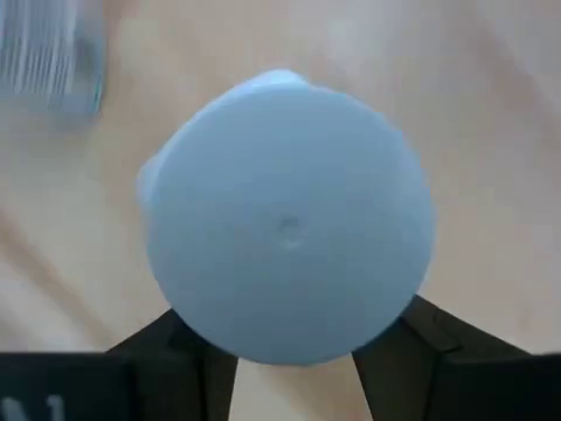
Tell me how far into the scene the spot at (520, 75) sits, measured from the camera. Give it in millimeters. 131 millimeters or so.
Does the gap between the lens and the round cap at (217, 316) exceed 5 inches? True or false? false
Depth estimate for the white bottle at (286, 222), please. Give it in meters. Roughly 0.060 meters.
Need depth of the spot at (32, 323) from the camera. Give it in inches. 5.6 inches, roughly.
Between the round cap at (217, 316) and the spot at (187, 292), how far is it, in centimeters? My estimate is 0.6 centimeters.
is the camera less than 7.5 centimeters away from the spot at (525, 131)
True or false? false
